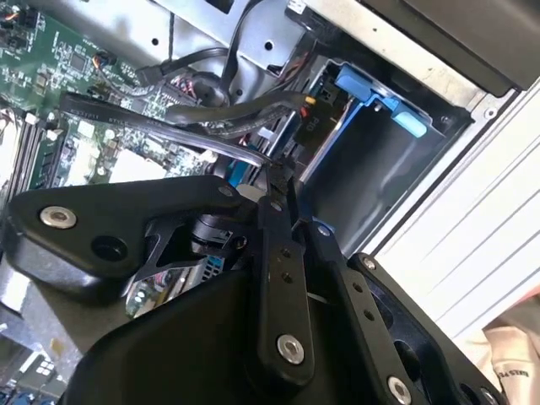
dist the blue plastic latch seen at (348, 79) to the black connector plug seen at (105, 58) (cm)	21.8
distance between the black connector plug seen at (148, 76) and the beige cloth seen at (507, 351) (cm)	63.1
